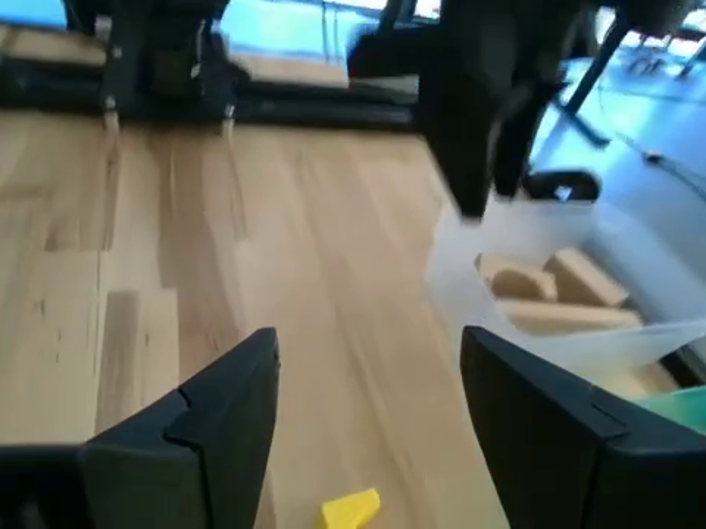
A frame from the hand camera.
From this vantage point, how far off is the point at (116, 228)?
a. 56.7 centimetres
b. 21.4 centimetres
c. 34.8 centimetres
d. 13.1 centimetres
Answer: c.
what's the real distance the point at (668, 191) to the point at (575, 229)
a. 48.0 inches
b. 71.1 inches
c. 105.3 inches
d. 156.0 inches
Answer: c.
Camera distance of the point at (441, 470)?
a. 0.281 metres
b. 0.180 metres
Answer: a.
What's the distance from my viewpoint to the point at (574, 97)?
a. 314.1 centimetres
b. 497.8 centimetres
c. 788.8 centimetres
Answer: a.
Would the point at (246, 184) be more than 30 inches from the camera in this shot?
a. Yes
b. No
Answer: b.
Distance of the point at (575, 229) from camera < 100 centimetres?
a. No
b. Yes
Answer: b.
